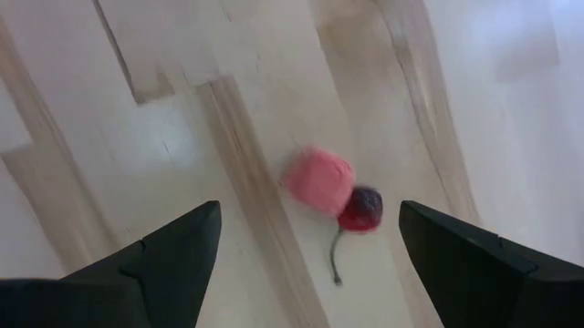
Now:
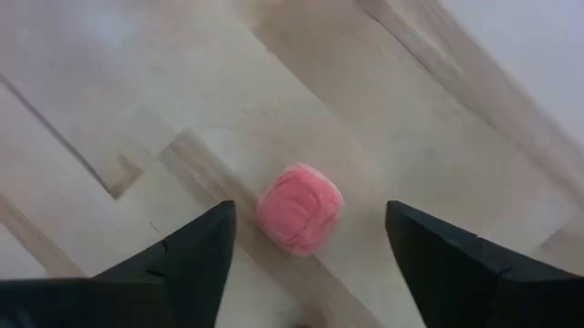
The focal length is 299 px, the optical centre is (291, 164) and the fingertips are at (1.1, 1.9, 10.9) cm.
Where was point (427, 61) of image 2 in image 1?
[419, 113]
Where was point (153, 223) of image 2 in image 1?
[164, 140]
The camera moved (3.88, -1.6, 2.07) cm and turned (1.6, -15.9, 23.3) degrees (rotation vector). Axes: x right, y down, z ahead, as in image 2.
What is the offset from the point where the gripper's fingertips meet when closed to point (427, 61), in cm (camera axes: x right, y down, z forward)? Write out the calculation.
In image 1: (419, 113)
Lens distortion: small
Without the rotation = (419, 113) rotated by (-1.6, 15.9, -23.3) degrees = (493, 42)
Parallax in x = 493 - 427 = 66 px
Pixels from centre = 493 - 291 = 202 px
Depth = (focal length * move right - pixels from centre * move ahead) / parallax = (299 * 3.88 - 202 * 2.07) / 66 = (1160.12 - 418.14) / 66 = 741.98 / 66 = 11.2 cm
Right of the camera = (x - centre x) * depth / focal length = (427 - 291) * 11.2 / 299 = 5.1 cm
Down from the camera = (y - centre y) * depth / focal length = (61 - 164) * 11.2 / 299 = -3.9 cm
From the fingertips = (right, down, depth) - fingertips = (5.1, -3.9, 11.2) - (1.1, 1.9, 10.9) = (4.0, -5.8, 0.3) cm
If I closed now, would that point be between the fingertips? no
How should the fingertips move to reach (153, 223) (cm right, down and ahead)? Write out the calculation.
In image 1: (164, 140)
Lens distortion: small
Without the rotation = (164, 140) rotated by (-1.6, 15.9, -23.3) degrees = (254, 182)
Parallax in x = 254 - 153 = 101 px
Pixels from centre = 254 - 291 = -37 px
Depth = (focal length * move right - pixels from centre * move ahead) / parallax = (299 * 3.88 - (-37) * 2.07) / 101 = (1160.12 - (-76.59)) / 101 = 1236.71 / 101 = 12.2 cm
Right of the camera = (x - centre x) * depth / focal length = (153 - 291) * 12.2 / 299 = -5.6 cm
Down from the camera = (y - centre y) * depth / focal length = (223 - 164) * 12.2 / 299 = 2.4 cm
From the fingertips = (right, down, depth) - fingertips = (-5.6, 2.4, 12.2) - (1.1, 1.9, 10.9) = (-6.7, 0.5, 1.3) cm
If I closed now, would that point be between the fingertips? no
